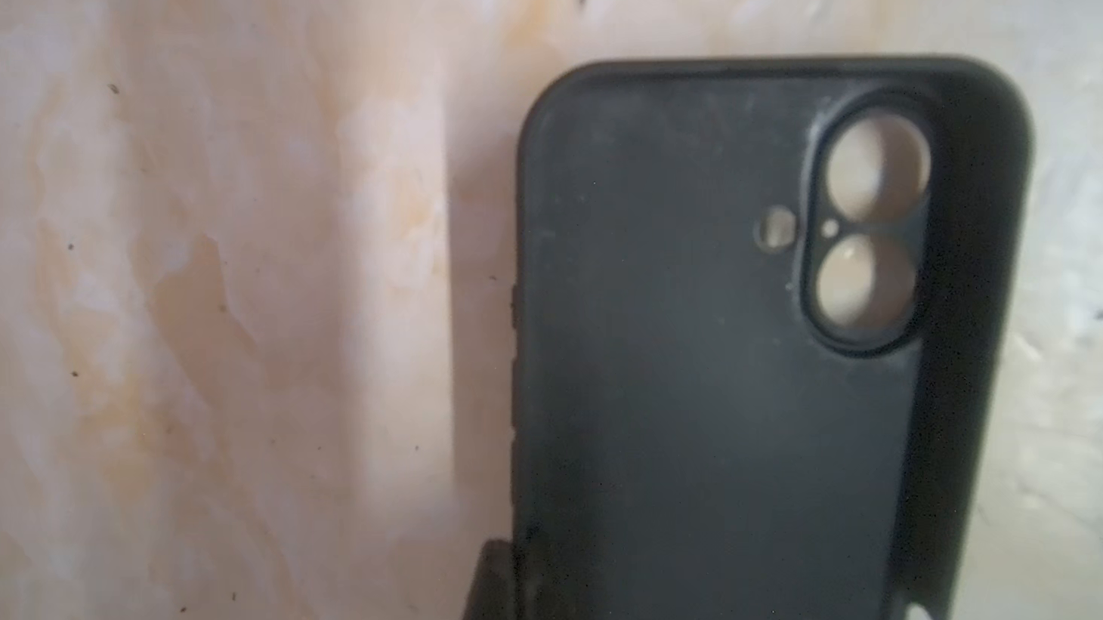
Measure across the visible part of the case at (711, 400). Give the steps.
Actual size ~ 8.2 cm
Edges: (513, 368), (981, 444)
Apparent size = sqrt((981 - 513)**2 + (444 - 368)**2) = 474 px
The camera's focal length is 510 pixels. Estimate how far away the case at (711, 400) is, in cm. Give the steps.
Depth = focal length * actual size / apparent size = 510 * 8.2 / 474 = 8.8 cm
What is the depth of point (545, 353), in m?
0.098
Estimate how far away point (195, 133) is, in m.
0.126
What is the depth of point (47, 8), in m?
0.132
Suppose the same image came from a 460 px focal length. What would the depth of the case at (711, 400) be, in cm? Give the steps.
Depth = focal length * actual size / apparent size = 460 * 8.2 / 474 = 8.0 cm
